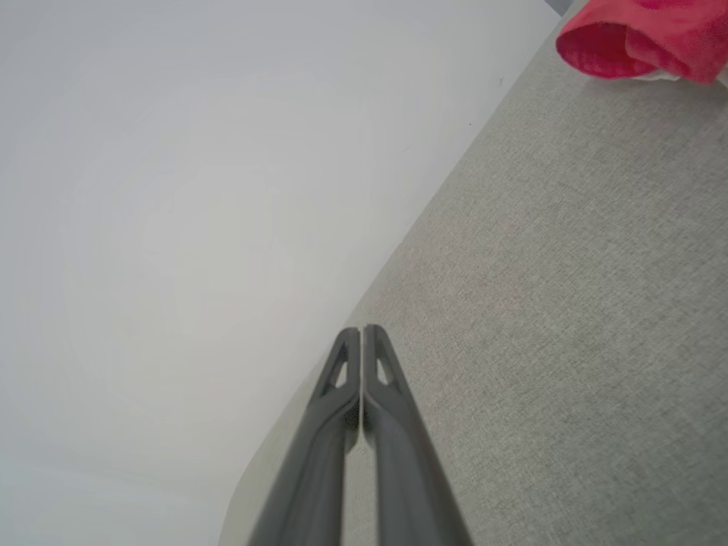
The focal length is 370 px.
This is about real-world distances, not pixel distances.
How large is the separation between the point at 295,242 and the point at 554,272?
457 millimetres

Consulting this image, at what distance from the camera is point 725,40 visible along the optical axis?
138 mm

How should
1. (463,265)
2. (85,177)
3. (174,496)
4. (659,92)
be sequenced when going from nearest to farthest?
(659,92) → (463,265) → (85,177) → (174,496)

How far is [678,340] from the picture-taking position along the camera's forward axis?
0.14 metres

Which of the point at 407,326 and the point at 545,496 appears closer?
the point at 545,496

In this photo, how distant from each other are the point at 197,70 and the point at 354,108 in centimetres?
20.6

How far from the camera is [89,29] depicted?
398 mm

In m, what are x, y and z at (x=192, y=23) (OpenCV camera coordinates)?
(-0.197, -0.288, 0.417)

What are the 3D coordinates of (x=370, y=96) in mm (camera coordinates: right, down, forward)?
(9, -245, 516)

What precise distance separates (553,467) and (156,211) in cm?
55.0

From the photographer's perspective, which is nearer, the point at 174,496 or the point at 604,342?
the point at 604,342

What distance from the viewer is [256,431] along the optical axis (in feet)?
2.62

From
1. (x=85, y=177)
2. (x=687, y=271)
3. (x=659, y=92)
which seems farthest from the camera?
(x=85, y=177)

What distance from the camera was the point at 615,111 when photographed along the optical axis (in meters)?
0.22

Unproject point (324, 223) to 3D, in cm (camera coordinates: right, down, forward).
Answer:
(-6.3, -8.0, 60.0)

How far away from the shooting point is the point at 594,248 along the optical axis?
0.19 m

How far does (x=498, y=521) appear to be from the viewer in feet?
0.58

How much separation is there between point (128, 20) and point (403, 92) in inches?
13.52

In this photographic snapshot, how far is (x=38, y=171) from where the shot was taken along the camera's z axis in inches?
18.40

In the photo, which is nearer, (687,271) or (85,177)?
(687,271)

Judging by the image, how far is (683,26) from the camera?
0.14 meters

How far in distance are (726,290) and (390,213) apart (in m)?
0.49

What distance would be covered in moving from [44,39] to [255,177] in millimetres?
279
